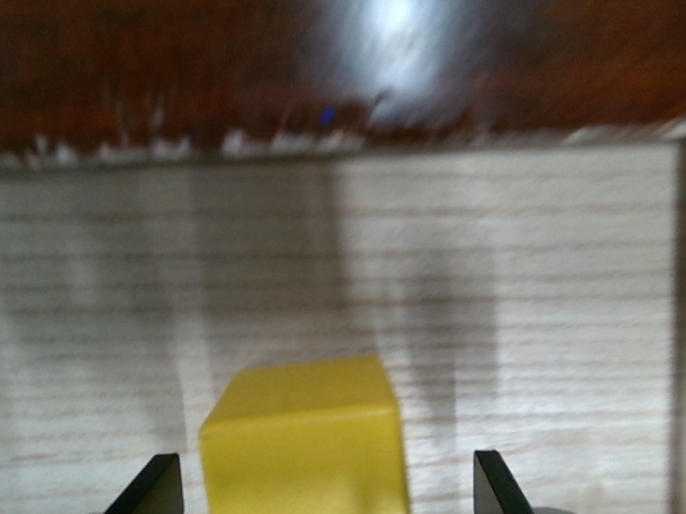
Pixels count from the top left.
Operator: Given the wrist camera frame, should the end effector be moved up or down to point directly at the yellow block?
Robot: up
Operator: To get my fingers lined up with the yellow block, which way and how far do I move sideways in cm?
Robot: 0.3 cm left
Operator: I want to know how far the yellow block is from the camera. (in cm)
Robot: 11.0 cm
